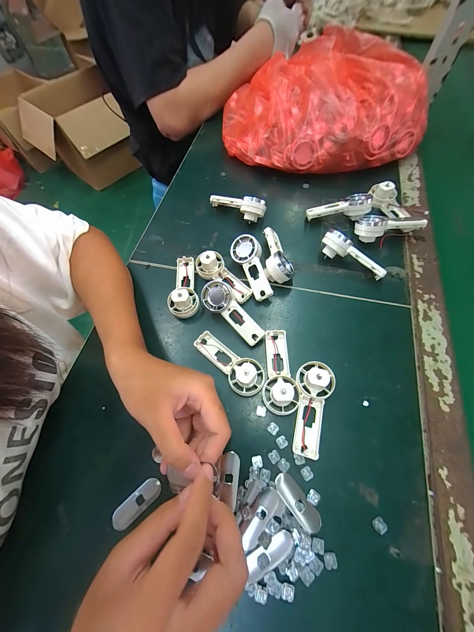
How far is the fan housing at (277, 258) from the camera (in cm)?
33.0
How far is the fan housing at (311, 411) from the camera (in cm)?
24.3
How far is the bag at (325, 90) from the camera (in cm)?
42.7
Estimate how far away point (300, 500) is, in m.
0.216
